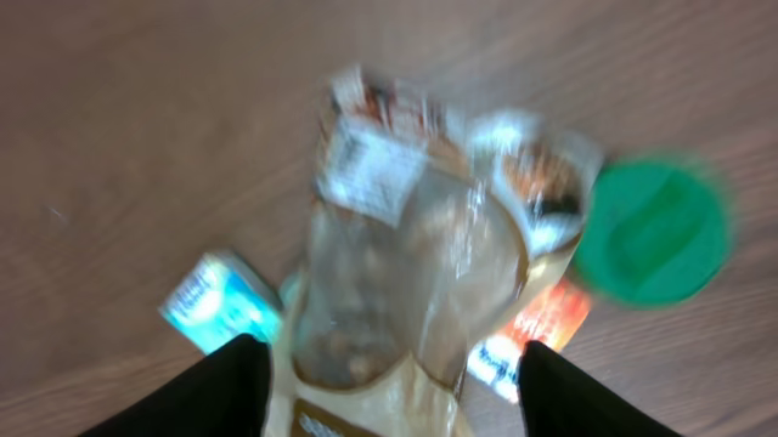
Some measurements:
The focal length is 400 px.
Tell me the distance from the viewpoint to the mint-green packet at (223, 304). In cm, please. Format: JSON
=> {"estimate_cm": 23.6}
Operator question: is the mint-green packet at (223, 304) on the right of the gripper? Format: JSON
=> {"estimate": false}
